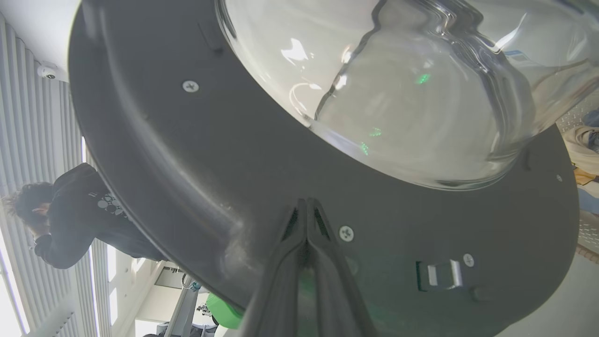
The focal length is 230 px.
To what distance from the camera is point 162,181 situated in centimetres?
10.2

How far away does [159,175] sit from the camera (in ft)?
0.34

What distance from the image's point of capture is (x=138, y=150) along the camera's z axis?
4.07 inches

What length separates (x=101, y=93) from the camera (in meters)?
0.11

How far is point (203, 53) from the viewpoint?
12.8cm

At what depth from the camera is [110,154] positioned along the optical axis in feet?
0.33

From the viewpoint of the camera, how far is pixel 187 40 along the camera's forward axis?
0.415 ft

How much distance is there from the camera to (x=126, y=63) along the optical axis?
111mm
